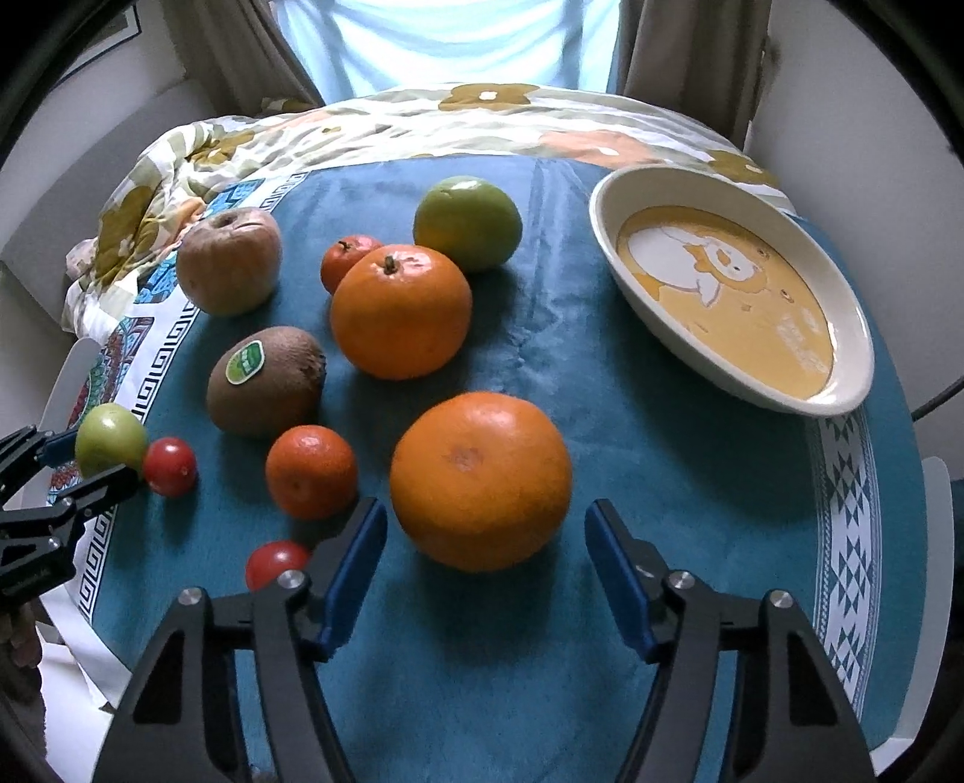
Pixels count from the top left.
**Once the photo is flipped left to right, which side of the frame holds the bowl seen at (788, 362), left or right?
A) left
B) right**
A) left

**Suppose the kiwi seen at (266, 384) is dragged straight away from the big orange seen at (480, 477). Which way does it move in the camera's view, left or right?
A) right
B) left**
B) left

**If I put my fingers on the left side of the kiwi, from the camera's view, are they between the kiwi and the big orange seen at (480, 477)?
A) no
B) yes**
A) no

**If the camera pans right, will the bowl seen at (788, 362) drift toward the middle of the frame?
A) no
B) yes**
B) yes

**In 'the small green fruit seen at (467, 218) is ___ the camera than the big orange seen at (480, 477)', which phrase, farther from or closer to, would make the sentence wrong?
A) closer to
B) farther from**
A) closer to

